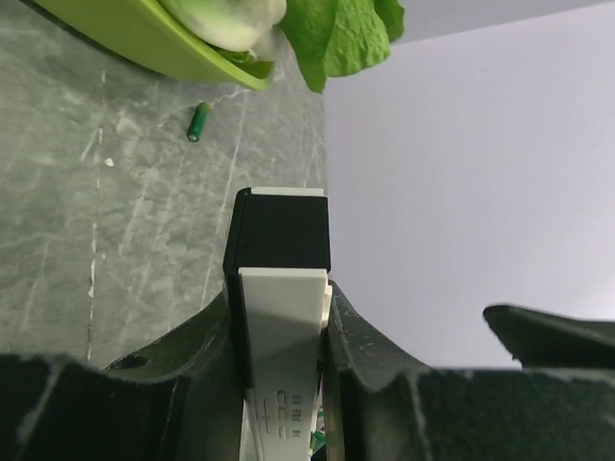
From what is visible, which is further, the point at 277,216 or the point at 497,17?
the point at 497,17

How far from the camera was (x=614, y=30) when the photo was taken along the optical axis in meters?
0.771

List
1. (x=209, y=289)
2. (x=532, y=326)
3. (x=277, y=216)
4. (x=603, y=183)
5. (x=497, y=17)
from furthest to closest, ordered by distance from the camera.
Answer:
(x=497, y=17) → (x=603, y=183) → (x=209, y=289) → (x=532, y=326) → (x=277, y=216)

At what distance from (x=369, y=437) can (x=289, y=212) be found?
2.22 inches

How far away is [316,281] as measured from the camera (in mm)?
88

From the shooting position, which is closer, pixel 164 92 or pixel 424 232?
pixel 164 92

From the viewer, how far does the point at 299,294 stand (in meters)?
0.091

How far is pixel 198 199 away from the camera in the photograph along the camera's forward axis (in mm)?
370

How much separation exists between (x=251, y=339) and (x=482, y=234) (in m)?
0.758

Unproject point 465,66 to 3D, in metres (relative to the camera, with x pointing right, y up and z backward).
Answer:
(0.321, 0.333, -0.847)

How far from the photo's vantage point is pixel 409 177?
0.841 metres

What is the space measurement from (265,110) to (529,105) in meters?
0.545

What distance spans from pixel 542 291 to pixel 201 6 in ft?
2.416

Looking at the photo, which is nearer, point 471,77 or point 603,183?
point 603,183

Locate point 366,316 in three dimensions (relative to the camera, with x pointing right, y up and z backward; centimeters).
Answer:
(11.6, -17.0, -81.8)

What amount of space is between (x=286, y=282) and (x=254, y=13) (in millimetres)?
203

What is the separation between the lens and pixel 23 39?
0.714 ft

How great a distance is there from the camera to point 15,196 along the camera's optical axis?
0.672ft

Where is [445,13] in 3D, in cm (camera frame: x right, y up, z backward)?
(26.7, 42.1, -80.9)

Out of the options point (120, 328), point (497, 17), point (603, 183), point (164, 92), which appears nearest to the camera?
point (120, 328)

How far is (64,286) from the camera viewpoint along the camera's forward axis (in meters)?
0.228

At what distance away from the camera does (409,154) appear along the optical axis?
2.788 feet

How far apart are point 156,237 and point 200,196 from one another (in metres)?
0.076
